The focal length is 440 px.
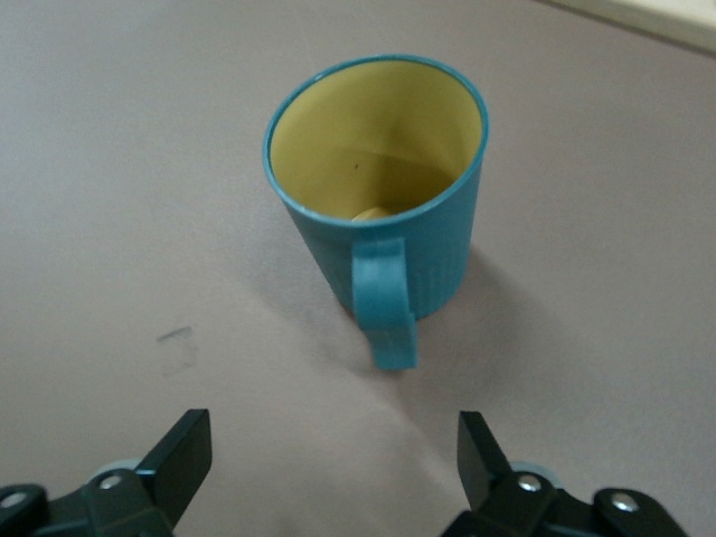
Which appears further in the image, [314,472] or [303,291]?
[303,291]

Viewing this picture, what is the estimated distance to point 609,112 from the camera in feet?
0.870

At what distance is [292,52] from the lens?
34.3 centimetres

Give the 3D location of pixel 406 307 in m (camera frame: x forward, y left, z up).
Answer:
(0.142, -0.015, -0.011)

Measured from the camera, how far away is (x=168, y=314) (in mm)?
245

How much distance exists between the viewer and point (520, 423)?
7.51 inches

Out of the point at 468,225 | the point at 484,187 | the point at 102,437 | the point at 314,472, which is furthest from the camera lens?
the point at 484,187

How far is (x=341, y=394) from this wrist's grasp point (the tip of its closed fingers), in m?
0.045

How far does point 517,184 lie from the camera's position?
0.823 feet

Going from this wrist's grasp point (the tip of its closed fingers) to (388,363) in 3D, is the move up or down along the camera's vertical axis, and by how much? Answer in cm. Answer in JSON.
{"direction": "up", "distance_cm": 2.3}

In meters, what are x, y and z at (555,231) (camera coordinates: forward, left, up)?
(0.233, -0.105, 0.023)

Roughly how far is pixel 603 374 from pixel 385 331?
4.45 inches

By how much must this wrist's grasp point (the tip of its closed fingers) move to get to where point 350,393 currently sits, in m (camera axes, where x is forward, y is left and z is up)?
(0.045, -0.005, 0.004)

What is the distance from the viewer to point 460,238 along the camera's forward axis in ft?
0.558

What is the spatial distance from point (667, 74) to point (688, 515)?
0.829 ft

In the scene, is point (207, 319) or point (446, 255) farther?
point (207, 319)

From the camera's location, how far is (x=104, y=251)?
0.903 feet

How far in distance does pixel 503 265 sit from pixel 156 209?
22.2cm

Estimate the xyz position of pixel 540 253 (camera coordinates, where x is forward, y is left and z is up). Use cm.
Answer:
(22.8, -9.5, 1.1)

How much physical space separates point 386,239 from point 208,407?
5.37 inches

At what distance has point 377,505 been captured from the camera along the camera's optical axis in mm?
184

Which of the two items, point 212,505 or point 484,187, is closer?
point 212,505

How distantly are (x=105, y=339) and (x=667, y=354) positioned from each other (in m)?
0.288

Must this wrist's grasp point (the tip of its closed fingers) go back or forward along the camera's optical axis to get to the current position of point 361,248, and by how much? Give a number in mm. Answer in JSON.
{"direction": "back", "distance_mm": 21}

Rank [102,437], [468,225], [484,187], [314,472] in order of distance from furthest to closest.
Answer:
1. [484,187]
2. [102,437]
3. [314,472]
4. [468,225]

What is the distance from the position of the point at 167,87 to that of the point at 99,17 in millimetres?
155

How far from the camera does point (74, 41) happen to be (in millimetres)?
401
